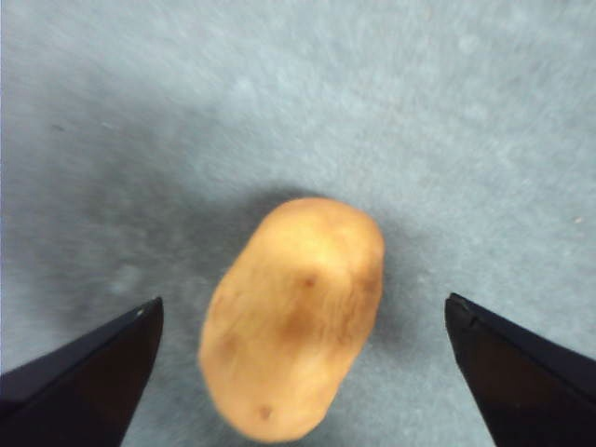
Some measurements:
> Checking: how far is the surface at (150, 362) from my camera right now in cm? Digits only.
12.1
> how far away is the surface at (277, 85) from the surface at (33, 232)
(in cm) Digits only.
14.7
> Find the potato. Give the pixel, then the depth in cm. (Use "can't see it" if it's out of view.)
(293, 318), 14.2 cm
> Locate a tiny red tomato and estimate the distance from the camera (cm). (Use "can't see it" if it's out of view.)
can't see it
